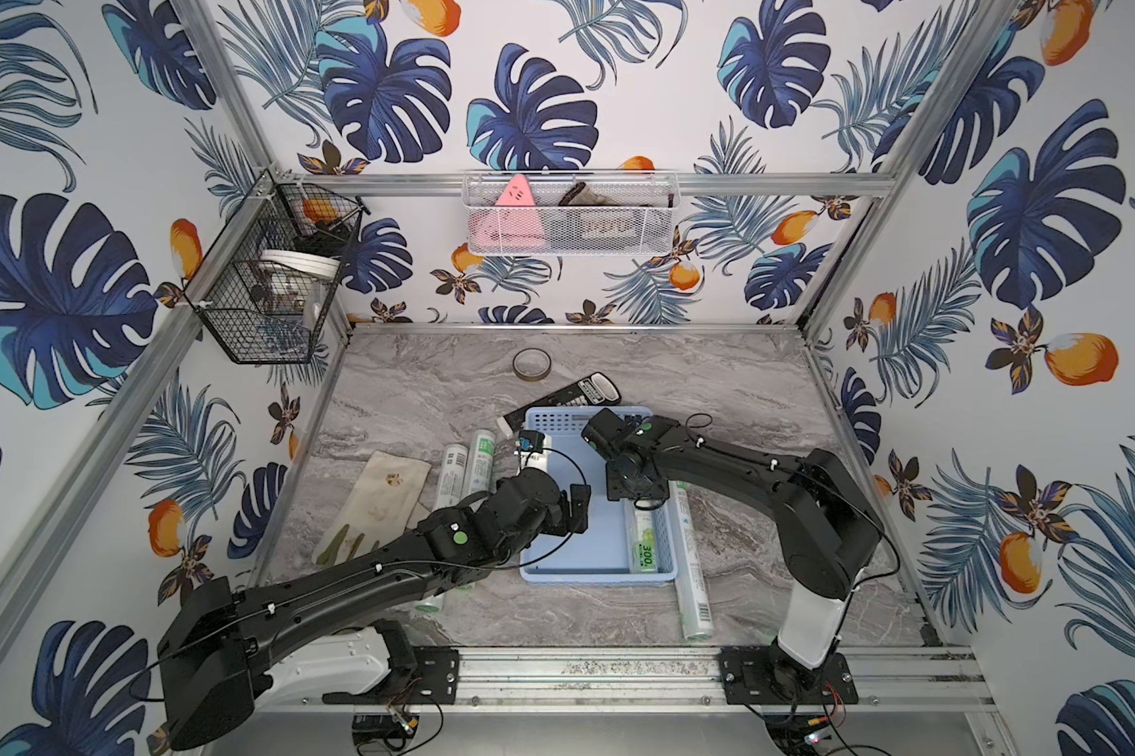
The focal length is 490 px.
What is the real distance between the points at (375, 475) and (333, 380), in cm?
33.4
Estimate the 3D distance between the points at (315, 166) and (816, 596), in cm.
106.6
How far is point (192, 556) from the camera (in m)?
0.755
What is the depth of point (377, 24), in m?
0.762
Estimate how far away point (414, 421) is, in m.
1.064
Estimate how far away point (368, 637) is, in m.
0.637
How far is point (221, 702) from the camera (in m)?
0.404
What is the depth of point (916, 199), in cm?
93.0
